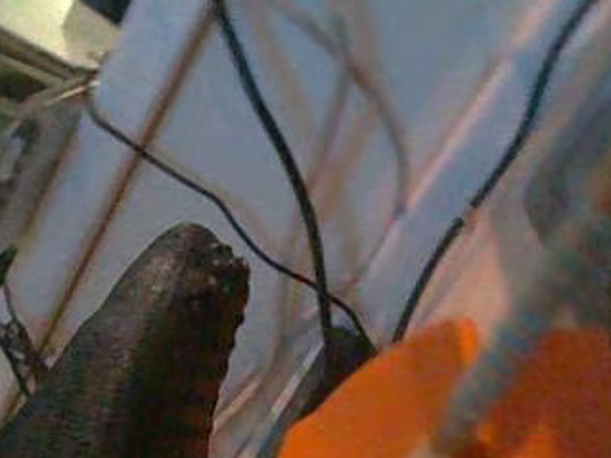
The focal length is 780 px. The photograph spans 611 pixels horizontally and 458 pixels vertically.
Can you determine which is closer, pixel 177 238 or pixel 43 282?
pixel 177 238

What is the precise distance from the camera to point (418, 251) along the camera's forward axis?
480 mm

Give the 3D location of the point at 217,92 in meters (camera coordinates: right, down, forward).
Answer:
(-0.052, -0.080, 0.459)

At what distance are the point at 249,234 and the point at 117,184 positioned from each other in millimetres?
87

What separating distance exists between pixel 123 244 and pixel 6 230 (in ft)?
0.236

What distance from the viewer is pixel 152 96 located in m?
0.455

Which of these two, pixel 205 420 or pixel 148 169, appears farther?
pixel 148 169

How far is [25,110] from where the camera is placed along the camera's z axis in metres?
0.436

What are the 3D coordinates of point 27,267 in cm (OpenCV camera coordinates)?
(-17.8, 2.5, 51.0)

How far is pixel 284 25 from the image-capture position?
1.448ft

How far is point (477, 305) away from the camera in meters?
0.389

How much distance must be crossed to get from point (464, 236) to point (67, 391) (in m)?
0.398

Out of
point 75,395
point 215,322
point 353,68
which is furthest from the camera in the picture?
point 353,68

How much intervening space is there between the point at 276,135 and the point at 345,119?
0.078 m

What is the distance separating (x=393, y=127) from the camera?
1.516ft

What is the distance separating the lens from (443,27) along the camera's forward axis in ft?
1.434

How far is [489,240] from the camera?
0.414 metres

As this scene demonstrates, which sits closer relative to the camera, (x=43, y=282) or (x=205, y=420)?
(x=205, y=420)

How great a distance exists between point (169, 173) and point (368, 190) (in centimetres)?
12.2

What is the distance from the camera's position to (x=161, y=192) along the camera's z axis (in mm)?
489

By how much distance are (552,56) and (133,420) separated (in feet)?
1.332

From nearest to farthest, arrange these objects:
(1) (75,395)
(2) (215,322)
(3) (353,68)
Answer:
(1) (75,395) < (2) (215,322) < (3) (353,68)

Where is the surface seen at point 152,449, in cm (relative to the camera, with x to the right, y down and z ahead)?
(-1.4, 2.1, 7.3)
